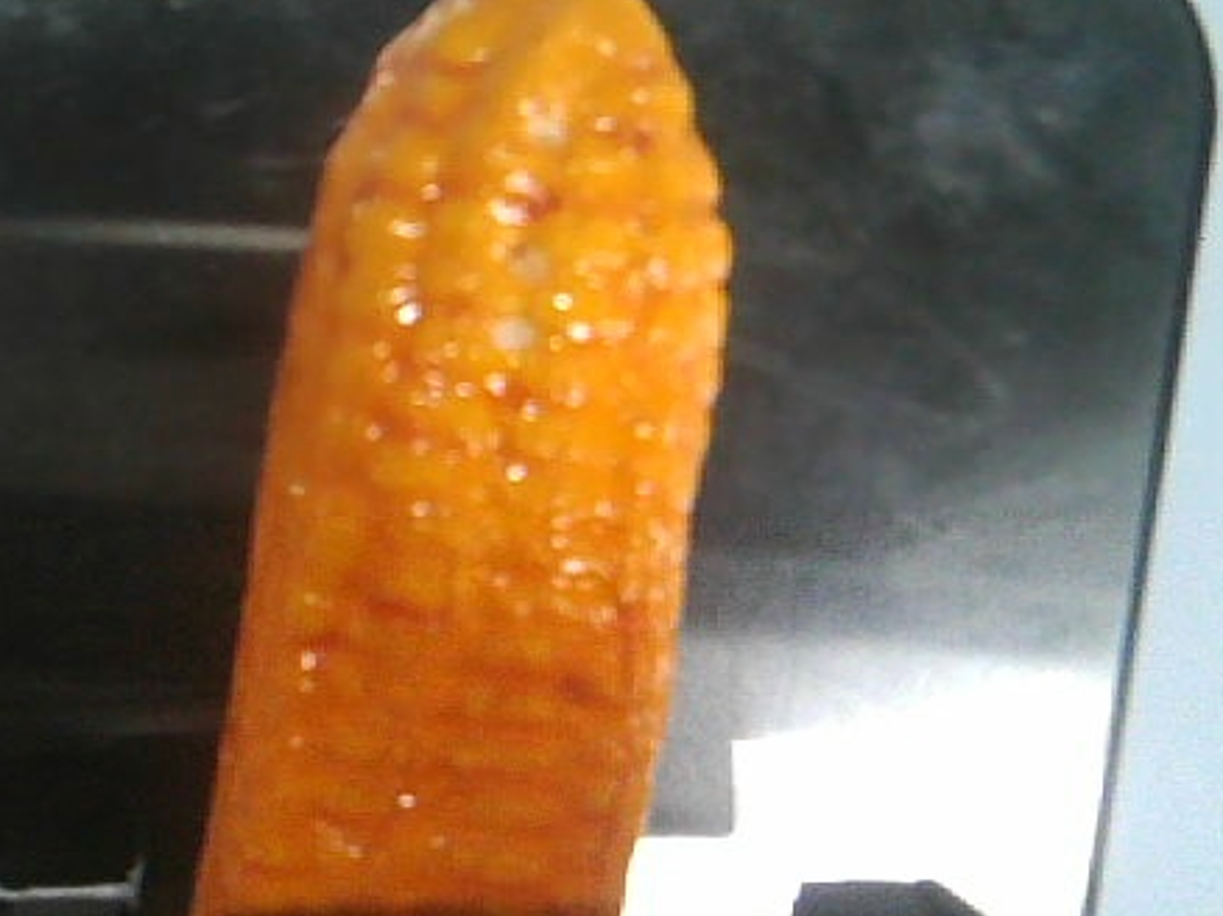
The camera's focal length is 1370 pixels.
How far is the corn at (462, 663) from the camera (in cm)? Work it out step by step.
Physical size ~ 3.5 cm
Edge pixels: (245, 627), (666, 697)
Apparent size = sqrt((666 - 245)**2 + (697 - 627)**2) = 427 px
Distance = focal length * physical size / apparent size = 1370 * 3.5 / 427 = 11.2 cm
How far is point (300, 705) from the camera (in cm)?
10.8
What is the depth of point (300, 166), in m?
0.135
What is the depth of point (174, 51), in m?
0.132
